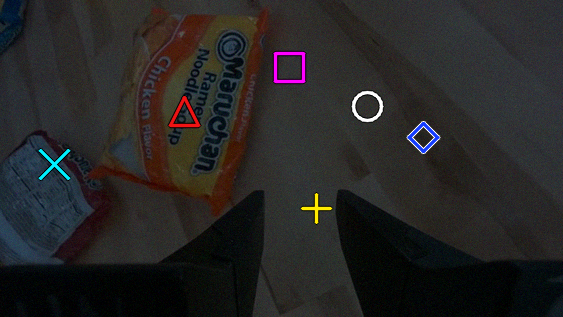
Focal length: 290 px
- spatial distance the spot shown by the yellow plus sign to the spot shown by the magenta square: 9.4cm.
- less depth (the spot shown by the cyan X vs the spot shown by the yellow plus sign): The spot shown by the yellow plus sign.
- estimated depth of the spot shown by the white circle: 16.4cm.
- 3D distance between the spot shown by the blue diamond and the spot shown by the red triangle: 14.2cm.
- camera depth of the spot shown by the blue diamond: 14.9cm.
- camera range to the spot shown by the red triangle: 18.4cm.
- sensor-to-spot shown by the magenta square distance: 19.0cm.
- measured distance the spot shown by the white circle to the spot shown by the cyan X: 25.1cm.
